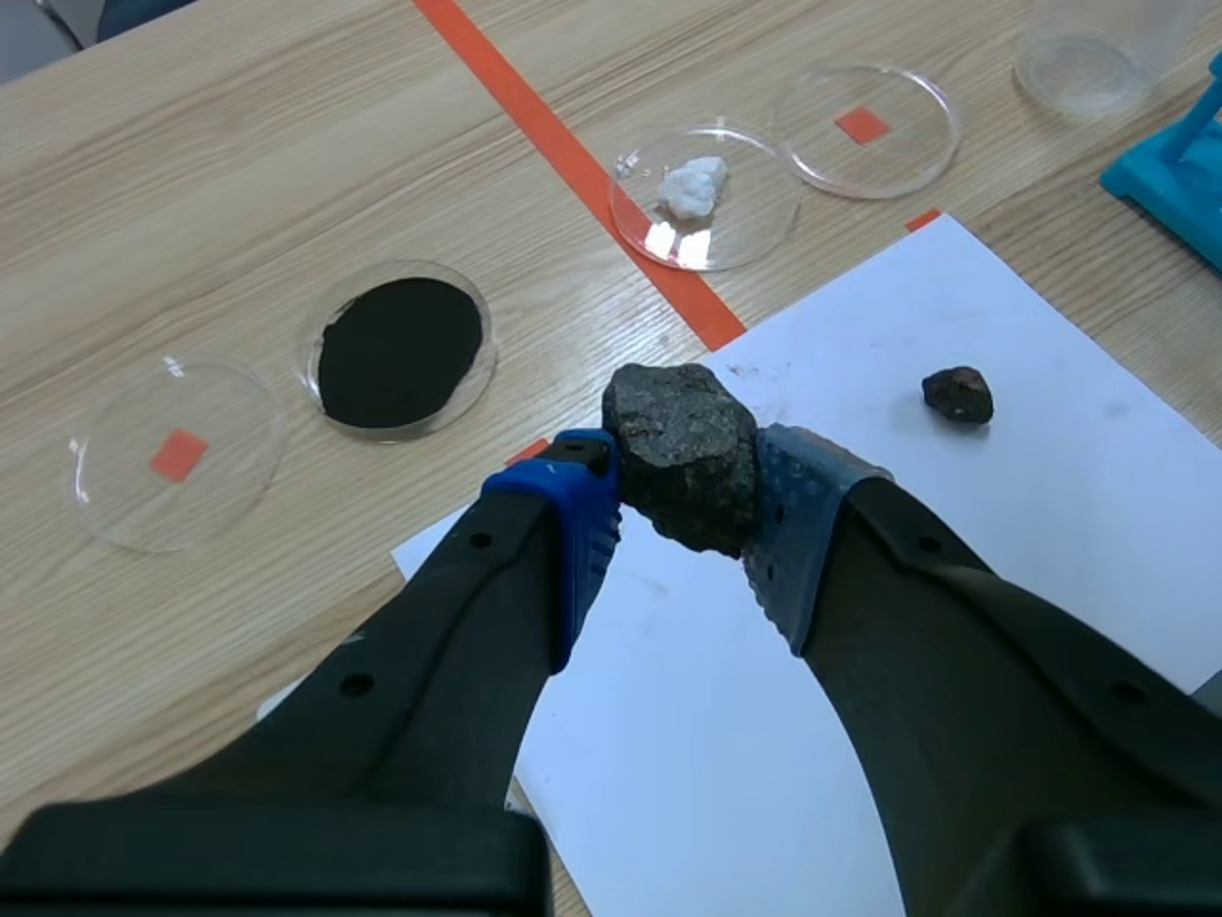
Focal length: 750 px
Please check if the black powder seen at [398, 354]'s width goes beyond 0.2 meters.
no
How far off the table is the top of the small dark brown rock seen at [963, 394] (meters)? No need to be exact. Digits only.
0.02
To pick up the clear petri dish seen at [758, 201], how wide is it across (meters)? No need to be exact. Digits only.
0.09
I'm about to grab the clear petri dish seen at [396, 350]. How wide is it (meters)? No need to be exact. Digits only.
0.09
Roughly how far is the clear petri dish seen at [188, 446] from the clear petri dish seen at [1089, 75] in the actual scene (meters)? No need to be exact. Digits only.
0.45
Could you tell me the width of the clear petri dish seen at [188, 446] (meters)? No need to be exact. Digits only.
0.09
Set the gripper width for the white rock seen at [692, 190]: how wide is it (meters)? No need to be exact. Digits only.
0.03
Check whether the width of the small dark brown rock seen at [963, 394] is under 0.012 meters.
no
